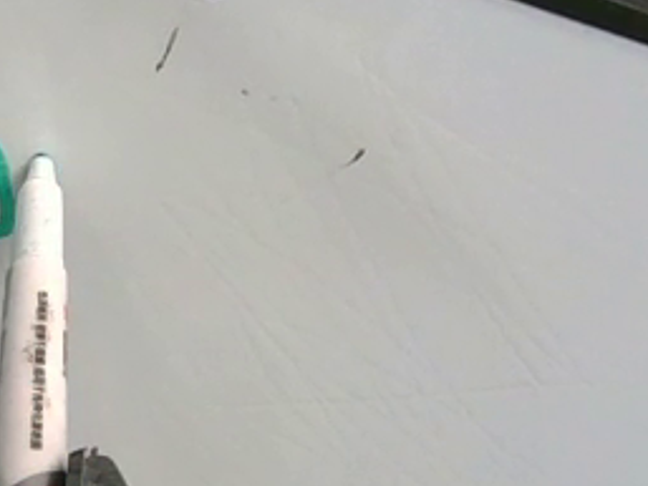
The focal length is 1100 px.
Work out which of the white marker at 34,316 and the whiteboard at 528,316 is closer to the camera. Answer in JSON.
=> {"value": "white marker"}
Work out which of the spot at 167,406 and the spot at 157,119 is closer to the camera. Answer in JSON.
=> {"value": "spot at 157,119"}
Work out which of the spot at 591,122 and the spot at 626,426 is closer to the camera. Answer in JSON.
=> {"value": "spot at 591,122"}
